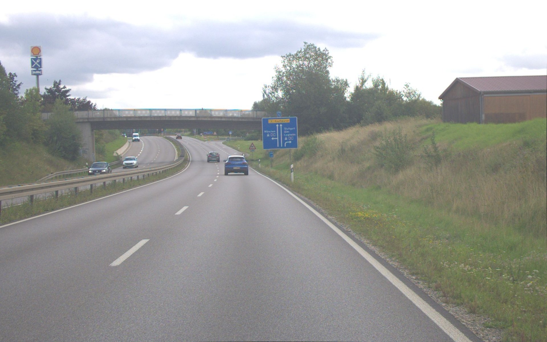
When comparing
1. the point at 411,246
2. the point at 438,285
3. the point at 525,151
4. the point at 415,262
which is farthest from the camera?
the point at 525,151

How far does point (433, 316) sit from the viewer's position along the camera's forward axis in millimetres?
9389

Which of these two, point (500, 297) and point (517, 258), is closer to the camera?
point (500, 297)

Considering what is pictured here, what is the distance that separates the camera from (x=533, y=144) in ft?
92.0

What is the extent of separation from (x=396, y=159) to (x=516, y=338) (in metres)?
42.1

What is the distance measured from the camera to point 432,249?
16658 mm

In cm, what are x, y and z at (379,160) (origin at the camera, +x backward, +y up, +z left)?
(-5487, 38, -608)

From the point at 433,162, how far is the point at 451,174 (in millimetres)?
6582

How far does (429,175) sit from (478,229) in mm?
14863

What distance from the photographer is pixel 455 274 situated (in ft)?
42.0

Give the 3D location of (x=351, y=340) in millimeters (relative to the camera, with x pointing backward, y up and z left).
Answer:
(-8057, -1419, -656)

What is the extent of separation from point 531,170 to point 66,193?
16321 mm

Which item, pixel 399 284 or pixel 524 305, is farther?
pixel 399 284

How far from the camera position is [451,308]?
399 inches

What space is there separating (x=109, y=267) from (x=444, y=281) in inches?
177

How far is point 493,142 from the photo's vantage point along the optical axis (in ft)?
112

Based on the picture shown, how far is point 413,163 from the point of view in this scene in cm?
4291

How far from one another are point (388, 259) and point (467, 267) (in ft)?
4.67

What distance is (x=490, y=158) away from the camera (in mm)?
31324

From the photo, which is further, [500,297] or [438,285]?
[438,285]

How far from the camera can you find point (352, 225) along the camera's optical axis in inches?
862

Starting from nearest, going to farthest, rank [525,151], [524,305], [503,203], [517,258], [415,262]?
[524,305] < [415,262] < [517,258] < [503,203] < [525,151]

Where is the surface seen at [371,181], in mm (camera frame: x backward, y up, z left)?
(-48554, -677, -4975)
